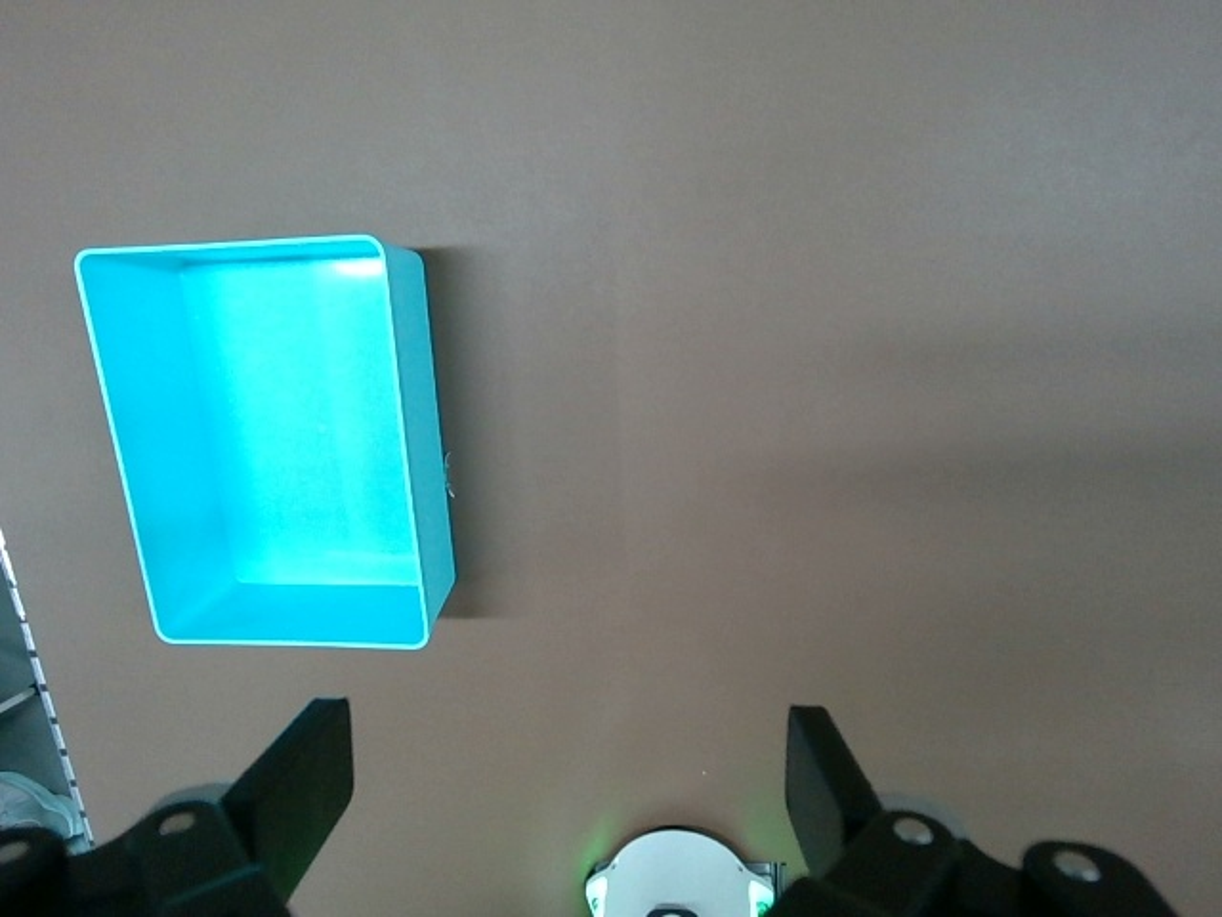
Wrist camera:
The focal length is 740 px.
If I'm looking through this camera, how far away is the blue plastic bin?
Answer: 0.662 m
